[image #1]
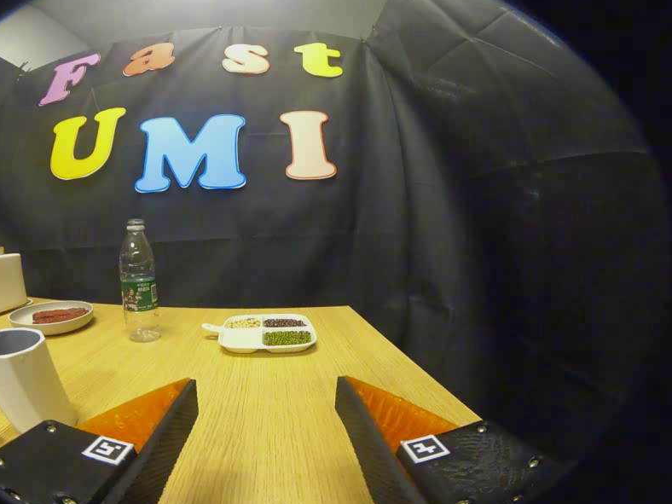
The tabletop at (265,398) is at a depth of 247 mm.
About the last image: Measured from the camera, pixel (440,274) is 722 mm away.
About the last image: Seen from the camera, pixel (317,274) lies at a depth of 837 mm.
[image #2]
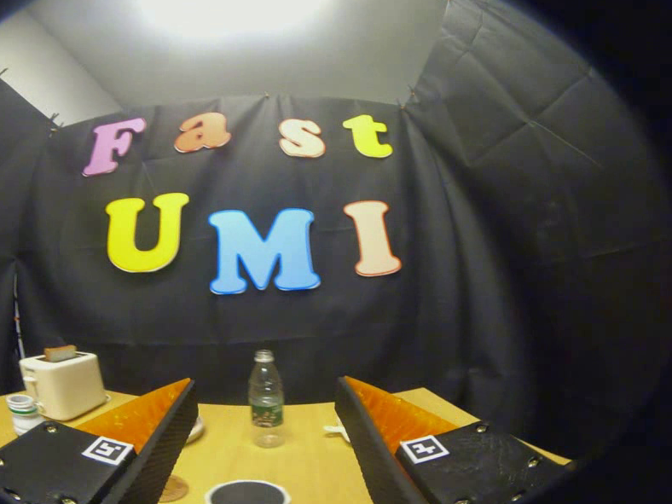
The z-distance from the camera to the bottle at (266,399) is 389 mm.
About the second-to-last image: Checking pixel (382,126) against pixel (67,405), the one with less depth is pixel (67,405).
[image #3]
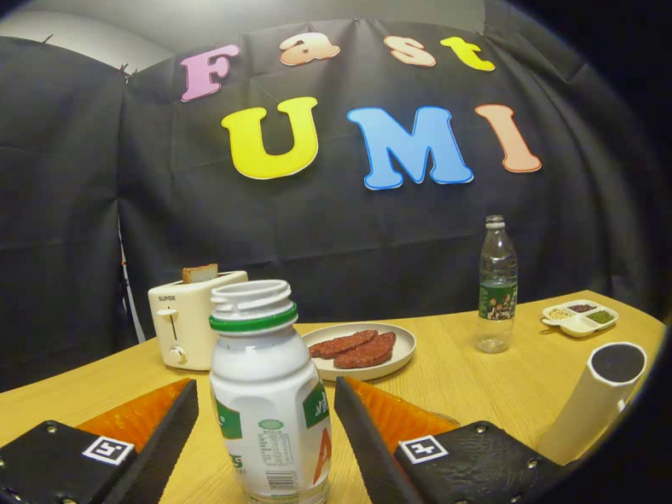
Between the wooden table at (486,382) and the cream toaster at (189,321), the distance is 424 mm.
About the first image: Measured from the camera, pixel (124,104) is 645 mm away.
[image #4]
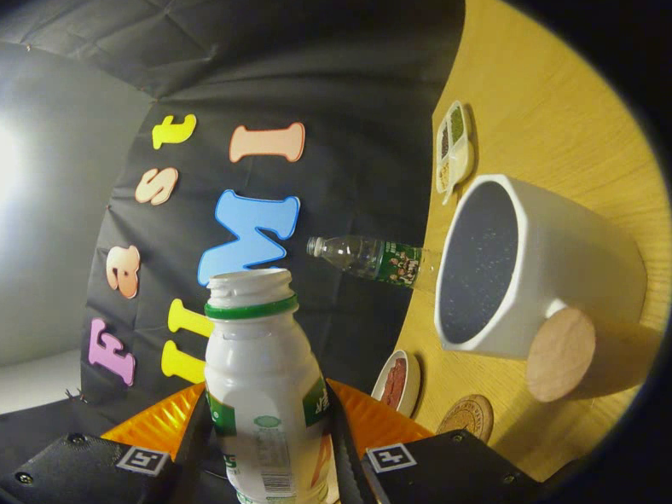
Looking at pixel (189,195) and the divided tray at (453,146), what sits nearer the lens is the divided tray at (453,146).
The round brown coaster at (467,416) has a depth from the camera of 174 mm.
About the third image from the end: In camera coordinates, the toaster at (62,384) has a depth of 293 mm.
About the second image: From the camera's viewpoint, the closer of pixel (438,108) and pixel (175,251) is pixel (175,251).
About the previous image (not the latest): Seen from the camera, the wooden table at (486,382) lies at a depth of 281 mm.
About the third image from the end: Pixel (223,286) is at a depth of 799 mm.
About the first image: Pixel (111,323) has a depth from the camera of 399 mm.
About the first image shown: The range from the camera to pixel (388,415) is 101 mm.
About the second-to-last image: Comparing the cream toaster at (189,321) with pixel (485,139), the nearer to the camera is the cream toaster at (189,321).
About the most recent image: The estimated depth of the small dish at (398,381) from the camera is 364 mm.
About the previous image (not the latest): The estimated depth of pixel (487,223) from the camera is 374 mm.
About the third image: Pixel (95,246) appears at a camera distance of 637 mm.
